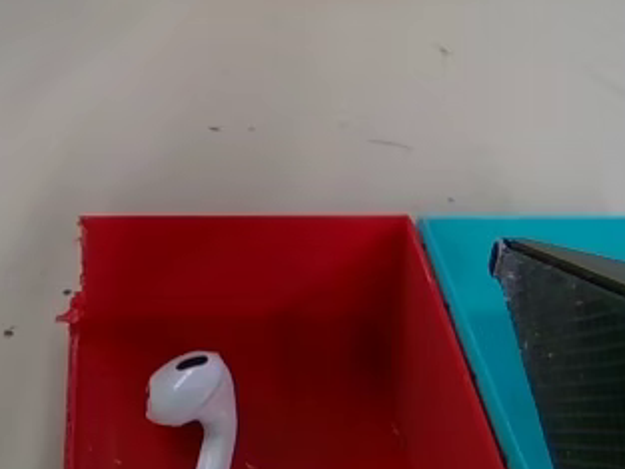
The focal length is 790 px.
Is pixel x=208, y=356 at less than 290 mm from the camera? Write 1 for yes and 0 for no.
1

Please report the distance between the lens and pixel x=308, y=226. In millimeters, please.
Depth: 178 mm.

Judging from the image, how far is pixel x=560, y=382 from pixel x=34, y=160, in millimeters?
Roughly 189 mm in a straight line.

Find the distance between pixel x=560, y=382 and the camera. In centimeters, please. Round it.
Estimated at 9 cm.

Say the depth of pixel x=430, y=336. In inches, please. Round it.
Close to 7 in.

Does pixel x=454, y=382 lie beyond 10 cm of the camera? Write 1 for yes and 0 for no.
1

